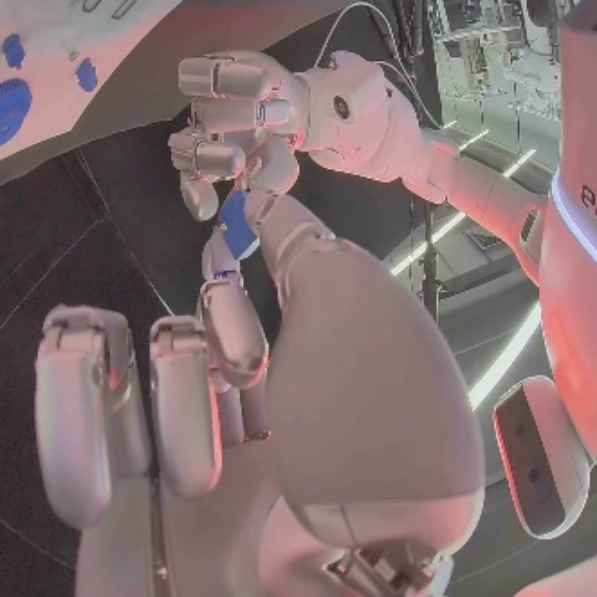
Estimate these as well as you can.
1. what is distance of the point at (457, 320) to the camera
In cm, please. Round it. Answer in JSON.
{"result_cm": 252}
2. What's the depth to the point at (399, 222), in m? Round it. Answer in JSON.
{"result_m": 1.31}
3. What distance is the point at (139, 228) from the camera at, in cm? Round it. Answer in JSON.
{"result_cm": 76}
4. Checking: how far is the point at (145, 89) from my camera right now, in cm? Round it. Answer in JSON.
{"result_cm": 29}
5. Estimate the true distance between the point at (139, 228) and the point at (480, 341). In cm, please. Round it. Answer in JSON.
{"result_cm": 307}
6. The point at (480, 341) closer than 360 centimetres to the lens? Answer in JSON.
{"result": true}
